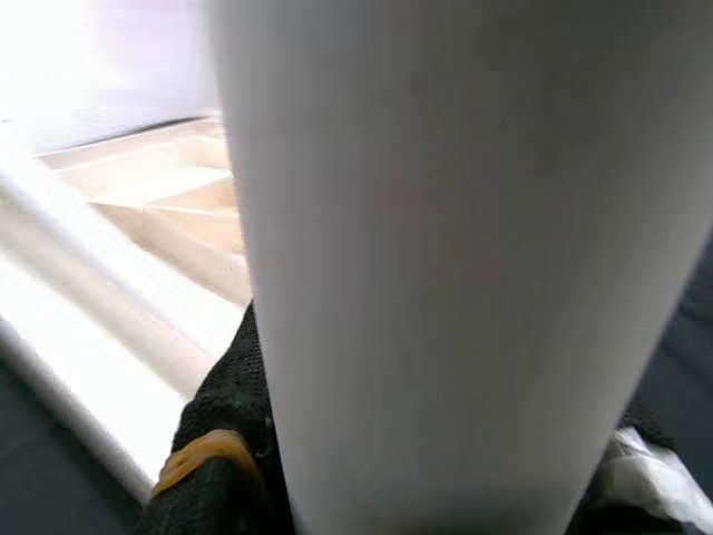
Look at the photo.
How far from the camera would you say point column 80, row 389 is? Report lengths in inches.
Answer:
7.4
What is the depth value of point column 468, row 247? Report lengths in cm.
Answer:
4.3
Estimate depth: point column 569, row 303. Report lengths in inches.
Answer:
1.8
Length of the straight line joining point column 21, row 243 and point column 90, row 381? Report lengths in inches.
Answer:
3.9
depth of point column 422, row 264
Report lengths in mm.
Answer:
45
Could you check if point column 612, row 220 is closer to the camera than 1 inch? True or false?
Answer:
False
